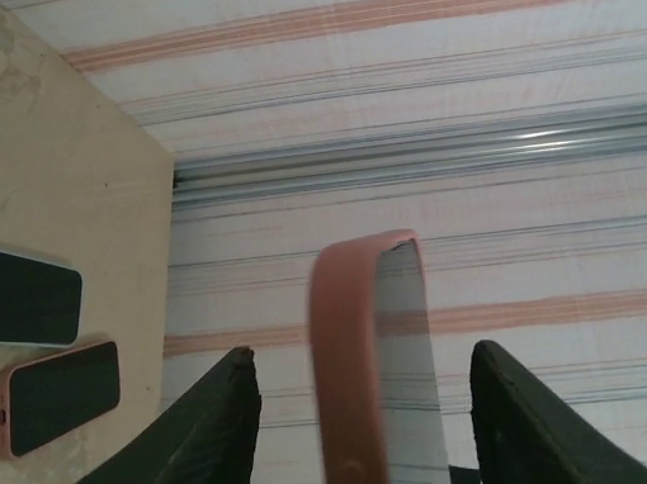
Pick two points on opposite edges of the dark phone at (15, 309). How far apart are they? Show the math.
Physical span ≈ 7.1 cm
Endpoints: (13, 342), (19, 256)
Span in pixels = √((19 - 13)² + (342 - 256)²) = 86 px
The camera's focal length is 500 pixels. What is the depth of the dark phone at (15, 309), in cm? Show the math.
Distance = focal length × physical span / span in pixels = 500 × 7.1 / 86 = 41.3 cm
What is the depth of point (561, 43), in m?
0.563
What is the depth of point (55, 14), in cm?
46.3
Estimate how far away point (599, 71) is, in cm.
62.0
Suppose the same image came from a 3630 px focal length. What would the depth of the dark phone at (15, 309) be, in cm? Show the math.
Distance = focal length × physical span / span in pixels = 3630 × 7.1 / 86 = 299.7 cm
